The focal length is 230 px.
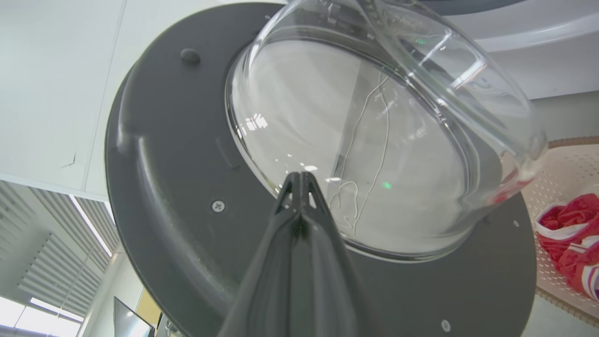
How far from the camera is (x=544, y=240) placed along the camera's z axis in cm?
37.1

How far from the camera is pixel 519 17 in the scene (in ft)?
0.991

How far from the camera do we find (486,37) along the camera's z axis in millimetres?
357

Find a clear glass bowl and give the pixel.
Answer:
(355, 155)

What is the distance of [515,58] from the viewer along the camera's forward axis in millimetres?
368

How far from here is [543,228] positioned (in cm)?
37.8
